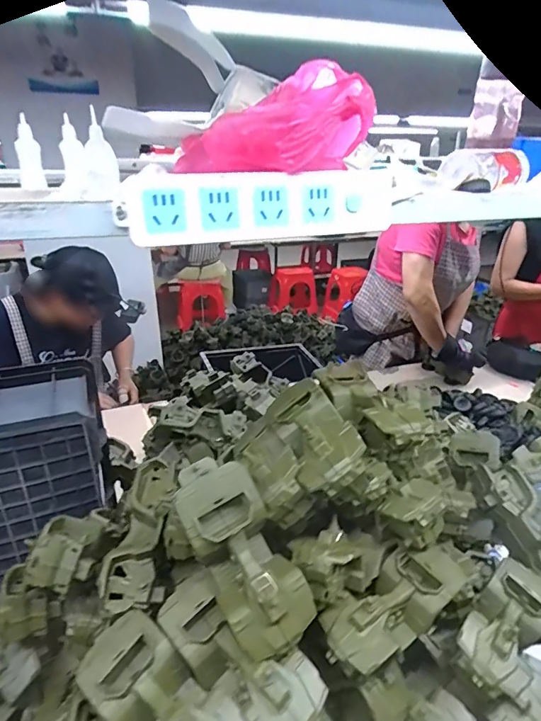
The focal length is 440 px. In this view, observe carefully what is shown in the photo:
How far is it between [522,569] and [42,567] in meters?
0.59

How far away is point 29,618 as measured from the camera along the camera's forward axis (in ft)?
1.61

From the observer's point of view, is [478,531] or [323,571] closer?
[323,571]

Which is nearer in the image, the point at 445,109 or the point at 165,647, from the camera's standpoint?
the point at 165,647

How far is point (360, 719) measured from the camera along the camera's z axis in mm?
468

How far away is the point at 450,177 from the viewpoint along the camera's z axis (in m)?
0.54

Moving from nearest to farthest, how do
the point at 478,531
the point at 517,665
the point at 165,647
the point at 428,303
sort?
the point at 165,647 < the point at 517,665 < the point at 478,531 < the point at 428,303

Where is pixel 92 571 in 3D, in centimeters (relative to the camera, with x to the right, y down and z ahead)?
(-19.6, 23.1, 48.6)

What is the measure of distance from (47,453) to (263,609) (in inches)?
15.50

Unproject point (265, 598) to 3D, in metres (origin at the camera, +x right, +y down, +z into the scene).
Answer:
(-0.004, 0.212, 0.394)

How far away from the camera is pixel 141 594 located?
0.46 m

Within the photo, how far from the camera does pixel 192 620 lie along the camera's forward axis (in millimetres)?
446

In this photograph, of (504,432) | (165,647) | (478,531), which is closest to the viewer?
(165,647)

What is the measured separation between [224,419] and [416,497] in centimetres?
40.6

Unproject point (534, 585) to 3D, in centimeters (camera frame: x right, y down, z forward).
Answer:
(34.5, 29.4, 57.9)

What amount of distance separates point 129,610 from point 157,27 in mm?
599

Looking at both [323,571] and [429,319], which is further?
[429,319]

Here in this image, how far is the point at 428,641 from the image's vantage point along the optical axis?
559 millimetres

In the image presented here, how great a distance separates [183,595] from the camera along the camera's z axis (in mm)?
459

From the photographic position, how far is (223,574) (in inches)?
17.64

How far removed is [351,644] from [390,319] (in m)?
1.21

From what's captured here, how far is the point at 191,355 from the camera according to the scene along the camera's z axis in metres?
2.80

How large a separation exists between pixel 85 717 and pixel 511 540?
0.58 metres
